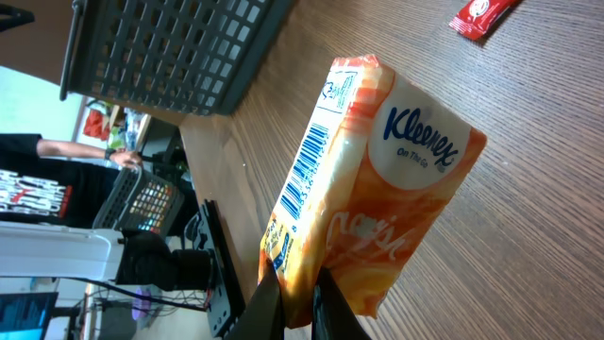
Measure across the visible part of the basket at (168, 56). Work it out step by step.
True span ≈ 29.8 cm
Edges: (66, 57), (260, 57)
Span in the image = 260 − 66 = 194 px
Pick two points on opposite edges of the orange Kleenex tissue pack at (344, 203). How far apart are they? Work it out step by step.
True span ≈ 6.3 cm
Edges: (282, 301), (418, 90)
Span in the image = √((418 − 282)² + (301 − 90)²) = 251 px
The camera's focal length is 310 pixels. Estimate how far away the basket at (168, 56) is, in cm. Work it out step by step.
Distance = focal length × true span ÷ span in the image = 310 × 29.8 ÷ 194 = 47.6 cm
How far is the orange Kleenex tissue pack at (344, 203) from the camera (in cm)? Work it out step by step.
Distance = focal length × true span ÷ span in the image = 310 × 6.3 ÷ 251 = 7.8 cm
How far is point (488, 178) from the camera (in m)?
0.23
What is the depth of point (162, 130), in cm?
228.4
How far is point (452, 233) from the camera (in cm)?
24.2
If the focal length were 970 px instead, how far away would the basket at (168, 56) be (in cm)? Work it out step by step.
Distance = focal length × true span ÷ span in the image = 970 × 29.8 ÷ 194 = 149.0 cm
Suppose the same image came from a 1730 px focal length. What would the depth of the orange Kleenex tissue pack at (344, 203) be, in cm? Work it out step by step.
Distance = focal length × true span ÷ span in the image = 1730 × 6.3 ÷ 251 = 43.4 cm
